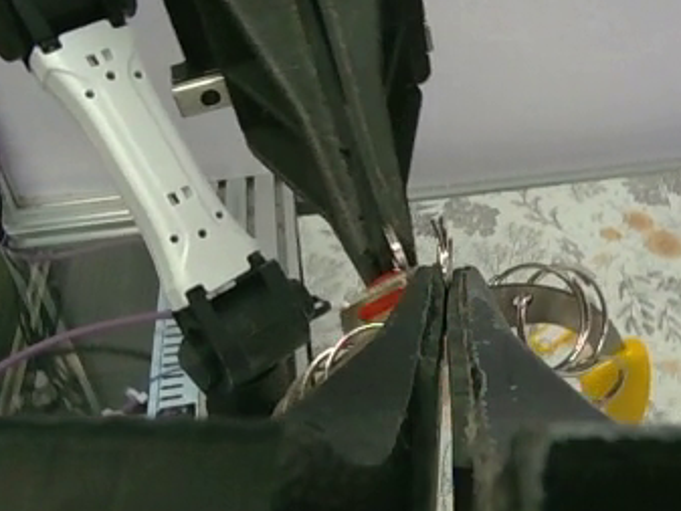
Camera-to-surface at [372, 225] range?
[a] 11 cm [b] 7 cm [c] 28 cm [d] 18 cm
d
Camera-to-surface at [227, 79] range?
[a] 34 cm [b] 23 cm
b
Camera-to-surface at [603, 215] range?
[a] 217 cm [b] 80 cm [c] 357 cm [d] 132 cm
b
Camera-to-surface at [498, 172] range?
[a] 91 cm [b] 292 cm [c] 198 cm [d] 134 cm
a
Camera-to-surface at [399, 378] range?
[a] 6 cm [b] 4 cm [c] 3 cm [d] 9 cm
d
